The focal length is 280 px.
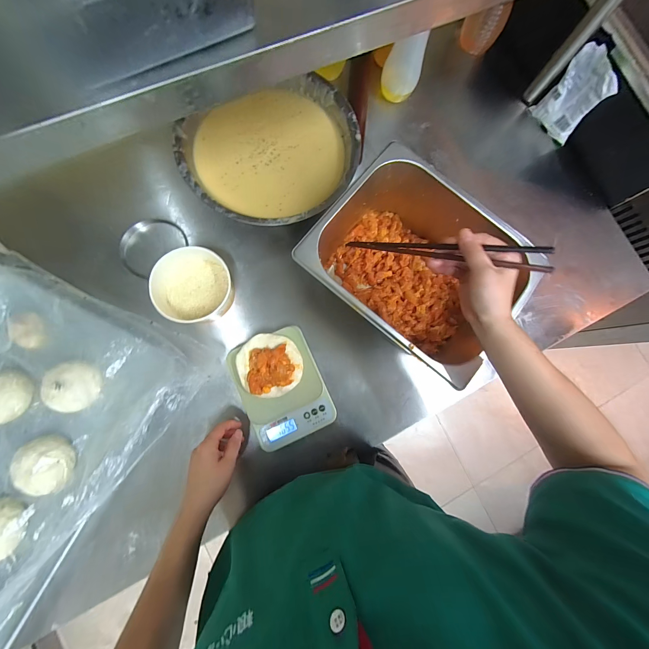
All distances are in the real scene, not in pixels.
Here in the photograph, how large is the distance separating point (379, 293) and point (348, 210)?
0.538ft

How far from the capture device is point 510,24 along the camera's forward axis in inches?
24.48

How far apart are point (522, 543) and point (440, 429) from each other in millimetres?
1223

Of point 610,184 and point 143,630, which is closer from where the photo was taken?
point 143,630

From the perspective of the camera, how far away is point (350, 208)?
19.86 inches

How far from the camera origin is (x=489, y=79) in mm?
703

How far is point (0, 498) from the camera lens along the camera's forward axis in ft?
1.467

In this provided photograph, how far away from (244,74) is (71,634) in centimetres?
199.9

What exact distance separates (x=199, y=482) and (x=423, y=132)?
783mm

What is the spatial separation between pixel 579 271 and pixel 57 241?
107.9 cm

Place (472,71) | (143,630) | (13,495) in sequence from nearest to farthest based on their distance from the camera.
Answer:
(143,630) → (13,495) → (472,71)

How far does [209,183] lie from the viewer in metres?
0.506

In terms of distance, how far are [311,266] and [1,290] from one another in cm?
52.0

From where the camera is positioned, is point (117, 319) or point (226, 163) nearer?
point (117, 319)

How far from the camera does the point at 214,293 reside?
20.54 inches

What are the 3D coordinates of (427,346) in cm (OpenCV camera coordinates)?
(19.1, 4.1, 52.1)

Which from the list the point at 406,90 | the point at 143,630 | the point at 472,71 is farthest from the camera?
the point at 472,71

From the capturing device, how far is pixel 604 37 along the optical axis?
52.7cm

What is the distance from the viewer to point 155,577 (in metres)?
0.323

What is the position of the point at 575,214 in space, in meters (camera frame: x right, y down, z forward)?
(0.554, -0.242, 0.618)

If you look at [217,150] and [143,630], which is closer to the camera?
[143,630]

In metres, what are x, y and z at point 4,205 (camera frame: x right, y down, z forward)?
(-0.538, -0.200, 0.471)

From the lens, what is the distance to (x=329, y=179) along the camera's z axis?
532mm
